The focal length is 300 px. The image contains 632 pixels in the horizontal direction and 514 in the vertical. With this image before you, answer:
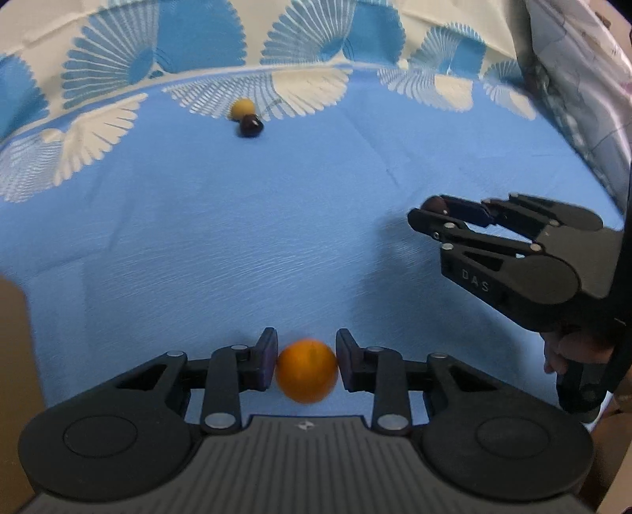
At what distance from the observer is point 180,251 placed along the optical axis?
0.22 m

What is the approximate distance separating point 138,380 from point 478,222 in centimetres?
23.7

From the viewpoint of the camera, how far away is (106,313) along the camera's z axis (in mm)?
183

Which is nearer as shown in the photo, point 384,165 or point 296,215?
point 296,215

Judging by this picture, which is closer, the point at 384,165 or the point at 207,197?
the point at 207,197

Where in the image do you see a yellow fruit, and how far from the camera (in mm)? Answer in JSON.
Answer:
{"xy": [242, 107], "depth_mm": 287}

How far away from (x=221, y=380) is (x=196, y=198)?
0.662ft

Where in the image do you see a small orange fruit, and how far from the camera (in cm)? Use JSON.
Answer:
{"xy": [306, 370], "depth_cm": 12.7}

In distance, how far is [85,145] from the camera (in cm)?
25.5

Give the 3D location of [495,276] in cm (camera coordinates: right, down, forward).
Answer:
(9.6, 0.6, 12.9)

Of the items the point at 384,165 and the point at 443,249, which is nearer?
the point at 443,249

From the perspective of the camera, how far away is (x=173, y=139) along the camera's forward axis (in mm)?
274

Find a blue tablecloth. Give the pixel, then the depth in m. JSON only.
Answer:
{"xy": [237, 237], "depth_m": 0.230}

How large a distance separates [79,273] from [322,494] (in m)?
0.25

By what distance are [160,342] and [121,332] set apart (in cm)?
3.4

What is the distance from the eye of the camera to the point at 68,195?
0.22 metres

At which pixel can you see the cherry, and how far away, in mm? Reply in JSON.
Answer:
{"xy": [434, 205], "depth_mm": 218}

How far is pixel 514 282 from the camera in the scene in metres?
0.12

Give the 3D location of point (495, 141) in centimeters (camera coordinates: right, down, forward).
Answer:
(31.0, -20.2, 38.3)

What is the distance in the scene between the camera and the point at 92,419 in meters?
0.05

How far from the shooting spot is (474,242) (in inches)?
6.29
